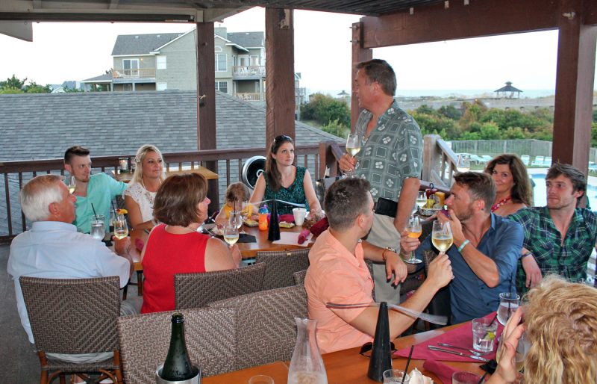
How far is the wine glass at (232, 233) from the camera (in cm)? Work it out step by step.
Edge pixels: (229, 223), (229, 246)
True size ≈ 13.3 cm
Apparent size = 246 - 223 = 23 px
Focal length ≈ 550 px
Depth = focal length × true size / apparent size = 550 × 13.3 / 23 = 318.0 cm
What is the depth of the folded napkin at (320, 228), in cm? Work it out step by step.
Edge pixels: (310, 232), (327, 218)
True size ≈ 14.4 cm
Apparent size = √((327 - 310)² + (232 - 218)²) = 22 px
Depth = focal length × true size / apparent size = 550 × 14.4 / 22 = 360.0 cm
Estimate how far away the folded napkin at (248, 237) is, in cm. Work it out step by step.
Edge pixels: (238, 238), (256, 239)
True size ≈ 12.0 cm
Apparent size = √((256 - 238)² + (239 - 238)²) = 18 px
Depth = focal length × true size / apparent size = 550 × 12.0 / 18 = 366.7 cm
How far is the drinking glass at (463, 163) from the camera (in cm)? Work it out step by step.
Edge pixels: (463, 153), (463, 171)
True size ≈ 14.6 cm
Apparent size = 171 - 153 = 18 px
Depth = focal length × true size / apparent size = 550 × 14.6 / 18 = 446.1 cm
